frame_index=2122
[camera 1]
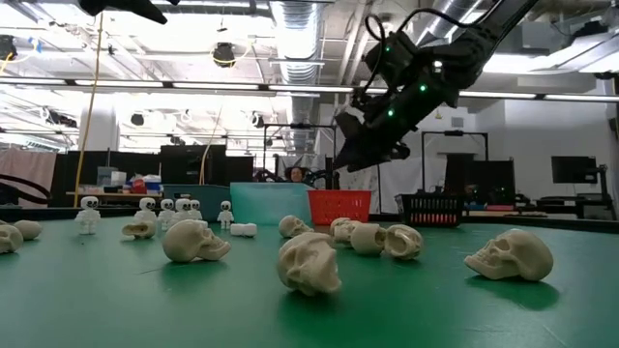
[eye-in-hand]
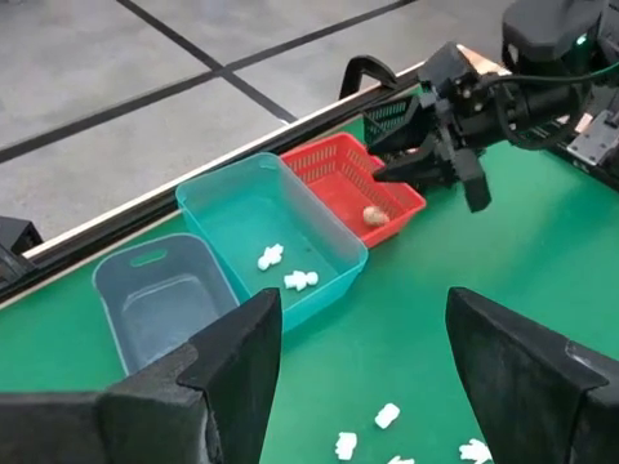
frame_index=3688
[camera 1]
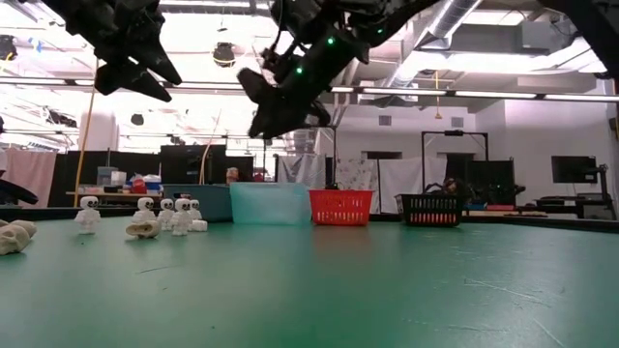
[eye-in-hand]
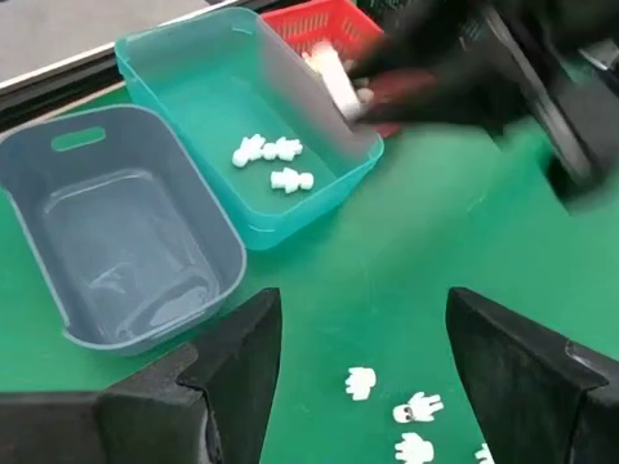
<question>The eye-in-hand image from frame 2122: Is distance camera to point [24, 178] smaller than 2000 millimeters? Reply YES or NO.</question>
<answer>YES</answer>
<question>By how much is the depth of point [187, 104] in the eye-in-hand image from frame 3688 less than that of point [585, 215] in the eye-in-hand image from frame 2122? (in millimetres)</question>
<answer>215</answer>
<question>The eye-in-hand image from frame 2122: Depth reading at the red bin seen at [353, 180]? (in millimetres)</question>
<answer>555</answer>
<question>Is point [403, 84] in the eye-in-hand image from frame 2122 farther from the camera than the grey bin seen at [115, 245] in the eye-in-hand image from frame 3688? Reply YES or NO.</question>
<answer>YES</answer>
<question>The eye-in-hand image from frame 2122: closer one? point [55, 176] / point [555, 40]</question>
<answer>point [555, 40]</answer>
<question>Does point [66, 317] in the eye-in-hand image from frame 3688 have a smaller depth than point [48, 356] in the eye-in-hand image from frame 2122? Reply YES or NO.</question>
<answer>YES</answer>
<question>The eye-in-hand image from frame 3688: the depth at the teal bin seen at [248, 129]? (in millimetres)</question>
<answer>381</answer>
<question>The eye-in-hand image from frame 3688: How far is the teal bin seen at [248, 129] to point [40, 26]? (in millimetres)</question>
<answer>1560</answer>
